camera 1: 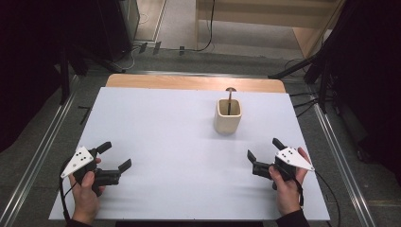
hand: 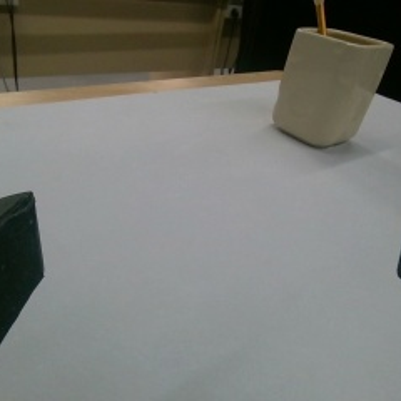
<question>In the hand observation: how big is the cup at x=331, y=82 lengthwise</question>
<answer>around 13.6 cm</answer>
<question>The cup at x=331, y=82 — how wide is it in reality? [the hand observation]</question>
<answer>around 9.4 cm</answer>
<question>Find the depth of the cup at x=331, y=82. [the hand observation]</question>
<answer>around 35.5 cm</answer>
